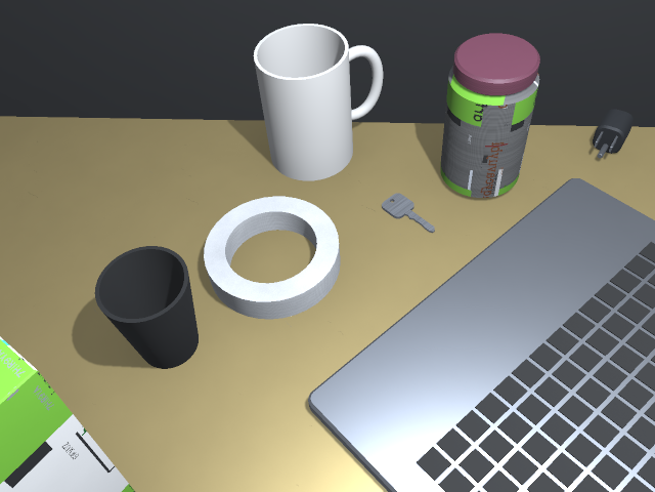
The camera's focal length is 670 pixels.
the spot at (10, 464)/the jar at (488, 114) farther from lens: the jar at (488, 114)
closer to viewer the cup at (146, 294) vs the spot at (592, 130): the cup at (146, 294)
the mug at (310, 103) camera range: 55 cm
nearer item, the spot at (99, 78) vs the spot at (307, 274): the spot at (307, 274)
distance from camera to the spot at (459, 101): 53 cm
